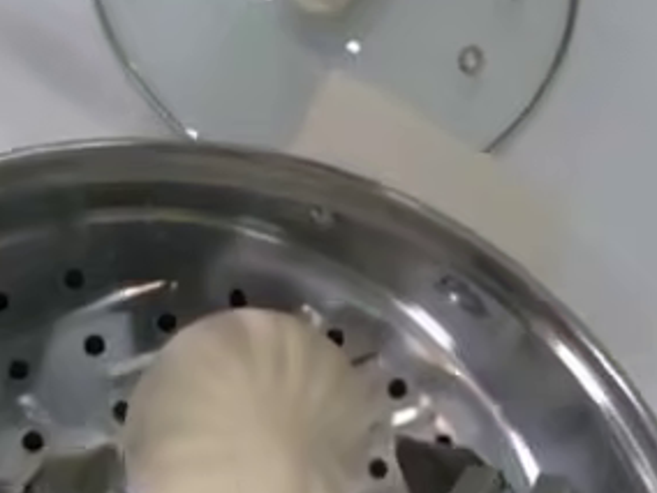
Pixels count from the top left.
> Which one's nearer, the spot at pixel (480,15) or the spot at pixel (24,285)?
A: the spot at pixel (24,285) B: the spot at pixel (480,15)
A
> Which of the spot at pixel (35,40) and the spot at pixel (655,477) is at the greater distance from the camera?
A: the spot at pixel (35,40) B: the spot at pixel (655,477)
A
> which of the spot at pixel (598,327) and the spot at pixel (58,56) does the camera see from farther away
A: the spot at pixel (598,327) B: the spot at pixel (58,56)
A
